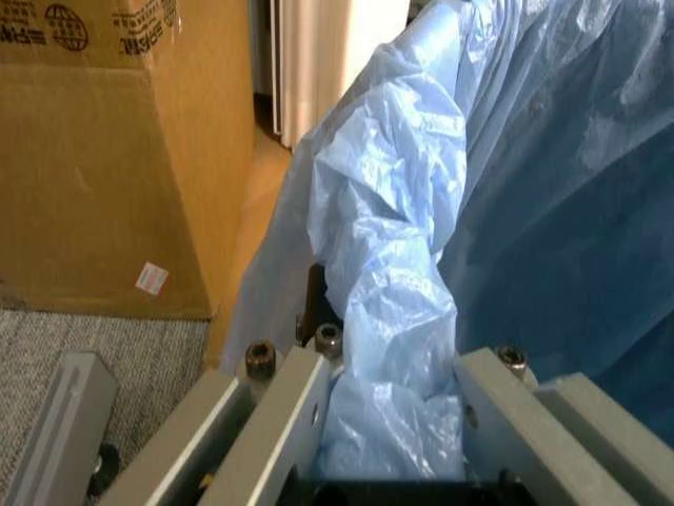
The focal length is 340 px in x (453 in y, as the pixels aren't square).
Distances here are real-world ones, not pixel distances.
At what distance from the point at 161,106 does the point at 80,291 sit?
25.7cm

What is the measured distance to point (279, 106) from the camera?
63.6cm

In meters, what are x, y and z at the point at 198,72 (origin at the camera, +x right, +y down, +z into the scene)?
(-0.144, -0.144, 0.360)

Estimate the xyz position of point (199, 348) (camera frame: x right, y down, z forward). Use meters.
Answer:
(-0.185, 0.098, 0.467)

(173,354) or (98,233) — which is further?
(173,354)

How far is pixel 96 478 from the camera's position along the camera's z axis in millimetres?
374

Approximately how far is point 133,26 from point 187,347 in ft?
1.026

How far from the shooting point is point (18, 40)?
0.821 feet

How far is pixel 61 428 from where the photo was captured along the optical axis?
316 mm

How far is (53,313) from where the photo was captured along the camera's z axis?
1.523 feet

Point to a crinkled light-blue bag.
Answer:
(399,242)

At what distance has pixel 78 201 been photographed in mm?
342

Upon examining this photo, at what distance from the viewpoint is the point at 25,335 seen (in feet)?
1.464

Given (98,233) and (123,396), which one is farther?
(123,396)

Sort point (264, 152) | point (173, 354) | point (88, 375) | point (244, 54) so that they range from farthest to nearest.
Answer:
point (264, 152), point (244, 54), point (173, 354), point (88, 375)

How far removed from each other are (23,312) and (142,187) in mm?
289

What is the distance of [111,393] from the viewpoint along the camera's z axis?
378mm

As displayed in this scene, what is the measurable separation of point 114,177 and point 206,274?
13.8cm
